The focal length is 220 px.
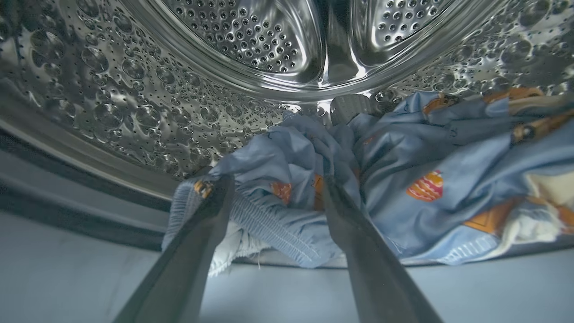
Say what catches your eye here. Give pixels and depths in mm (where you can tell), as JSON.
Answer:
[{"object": "clothes", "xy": [403, 148]}, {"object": "drum", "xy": [251, 41]}, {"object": "grey gasket", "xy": [78, 227], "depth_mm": 115}]

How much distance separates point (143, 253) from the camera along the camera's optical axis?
133 mm

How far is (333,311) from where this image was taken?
0.437 ft

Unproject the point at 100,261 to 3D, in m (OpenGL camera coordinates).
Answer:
(-0.102, -0.057, -0.115)

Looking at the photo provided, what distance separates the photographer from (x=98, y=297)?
4.26 inches

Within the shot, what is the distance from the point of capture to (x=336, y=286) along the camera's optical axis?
141mm

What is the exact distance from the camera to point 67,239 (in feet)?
0.354

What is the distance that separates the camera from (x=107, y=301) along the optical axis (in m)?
0.111

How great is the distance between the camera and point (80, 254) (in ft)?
0.358

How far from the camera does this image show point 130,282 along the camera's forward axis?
0.122 m
